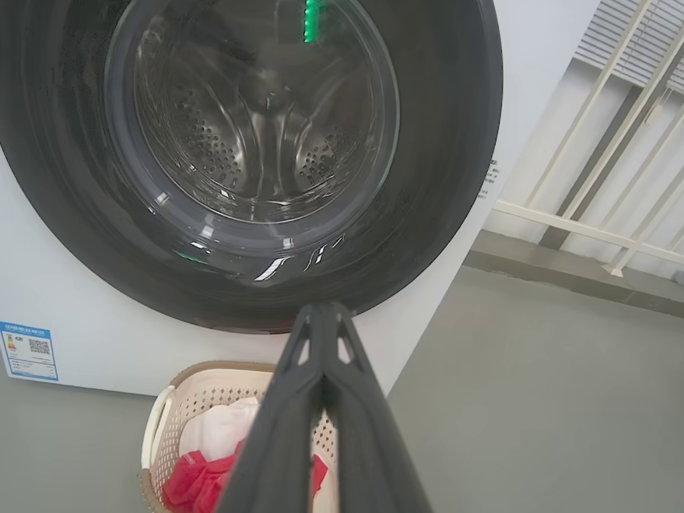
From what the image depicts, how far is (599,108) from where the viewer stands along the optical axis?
1377 millimetres

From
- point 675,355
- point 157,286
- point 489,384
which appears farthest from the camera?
point 675,355

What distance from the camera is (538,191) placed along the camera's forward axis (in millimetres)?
1478

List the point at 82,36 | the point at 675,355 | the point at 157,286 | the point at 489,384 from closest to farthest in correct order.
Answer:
1. the point at 82,36
2. the point at 157,286
3. the point at 489,384
4. the point at 675,355

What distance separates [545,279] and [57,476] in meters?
1.605

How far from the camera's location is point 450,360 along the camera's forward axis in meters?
0.929

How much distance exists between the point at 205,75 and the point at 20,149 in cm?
19.5

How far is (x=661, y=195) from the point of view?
1501 millimetres

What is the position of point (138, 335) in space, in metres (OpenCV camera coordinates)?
(-0.281, 0.109, 0.512)

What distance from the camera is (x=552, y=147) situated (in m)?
1.441

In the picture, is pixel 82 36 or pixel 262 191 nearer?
pixel 82 36

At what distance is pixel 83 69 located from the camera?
1.100 feet

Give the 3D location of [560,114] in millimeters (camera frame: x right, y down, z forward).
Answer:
(776, -507, 1367)

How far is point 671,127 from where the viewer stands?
1.327 metres

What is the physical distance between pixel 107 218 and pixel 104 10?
0.199m

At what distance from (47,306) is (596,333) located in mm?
1488

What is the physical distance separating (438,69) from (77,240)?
0.408m

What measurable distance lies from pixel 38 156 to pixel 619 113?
1720 mm

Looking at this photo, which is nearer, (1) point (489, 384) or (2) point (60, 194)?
(2) point (60, 194)

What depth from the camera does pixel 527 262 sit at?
1.527 meters

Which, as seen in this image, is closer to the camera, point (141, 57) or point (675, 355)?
point (141, 57)

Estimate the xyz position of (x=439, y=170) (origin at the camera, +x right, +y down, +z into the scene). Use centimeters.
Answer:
(10.0, -8.8, 39.8)

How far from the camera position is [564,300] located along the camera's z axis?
1.461 meters
